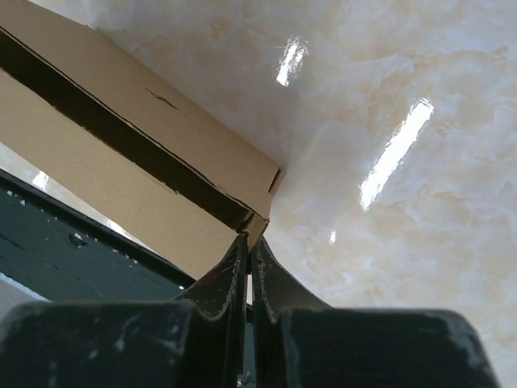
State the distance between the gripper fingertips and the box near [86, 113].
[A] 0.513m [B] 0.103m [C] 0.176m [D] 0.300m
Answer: [B]
